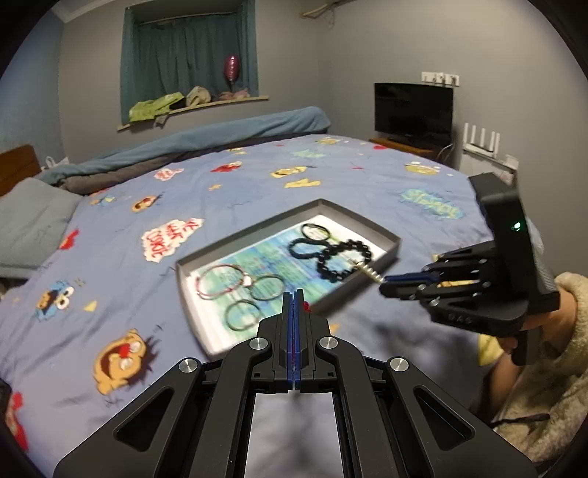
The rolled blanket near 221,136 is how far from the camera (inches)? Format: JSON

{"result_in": 43.7}

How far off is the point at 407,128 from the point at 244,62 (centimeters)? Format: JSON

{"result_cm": 187.7}

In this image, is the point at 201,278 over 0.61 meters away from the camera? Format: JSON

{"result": false}

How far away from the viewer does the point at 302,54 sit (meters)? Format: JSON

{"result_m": 1.957}

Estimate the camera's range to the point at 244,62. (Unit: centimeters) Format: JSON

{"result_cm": 188.6}

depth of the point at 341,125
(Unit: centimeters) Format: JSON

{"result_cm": 217.6}

